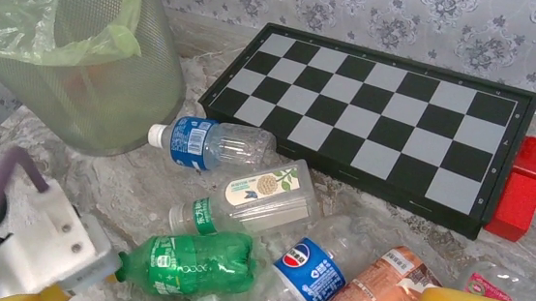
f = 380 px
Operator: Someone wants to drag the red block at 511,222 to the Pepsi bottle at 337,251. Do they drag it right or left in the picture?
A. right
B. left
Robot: B
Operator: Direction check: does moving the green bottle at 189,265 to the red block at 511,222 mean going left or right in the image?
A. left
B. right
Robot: B
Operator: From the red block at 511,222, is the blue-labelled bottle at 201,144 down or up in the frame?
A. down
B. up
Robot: B
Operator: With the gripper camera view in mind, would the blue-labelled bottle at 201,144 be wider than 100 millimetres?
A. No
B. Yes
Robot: A
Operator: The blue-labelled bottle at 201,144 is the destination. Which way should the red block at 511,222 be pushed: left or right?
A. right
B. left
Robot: B
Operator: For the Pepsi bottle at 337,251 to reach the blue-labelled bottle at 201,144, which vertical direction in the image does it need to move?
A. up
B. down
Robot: A
